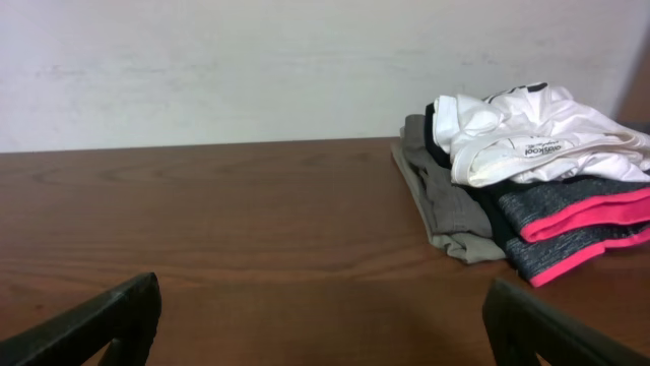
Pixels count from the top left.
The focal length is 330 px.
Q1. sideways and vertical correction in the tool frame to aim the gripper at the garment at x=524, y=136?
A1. right by 8.8 inches; down by 1.3 inches

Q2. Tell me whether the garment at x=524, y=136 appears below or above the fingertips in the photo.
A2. above

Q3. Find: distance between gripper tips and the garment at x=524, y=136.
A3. ~14.2 inches

